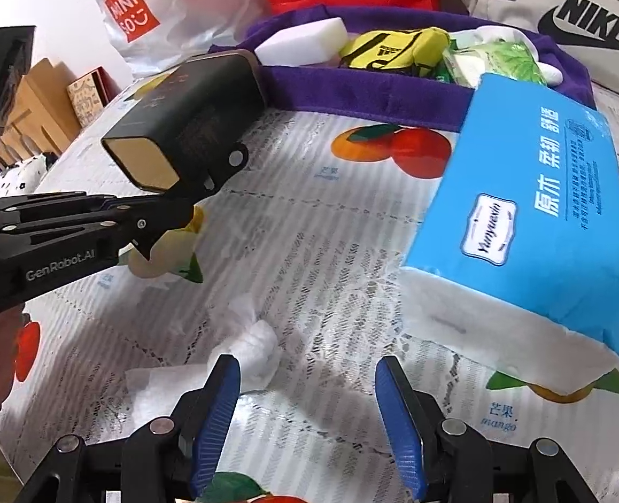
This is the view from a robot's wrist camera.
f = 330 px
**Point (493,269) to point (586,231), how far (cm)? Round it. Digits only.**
4

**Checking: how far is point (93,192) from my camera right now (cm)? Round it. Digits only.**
28

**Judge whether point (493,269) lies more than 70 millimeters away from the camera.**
Yes

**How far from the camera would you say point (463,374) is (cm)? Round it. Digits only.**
12

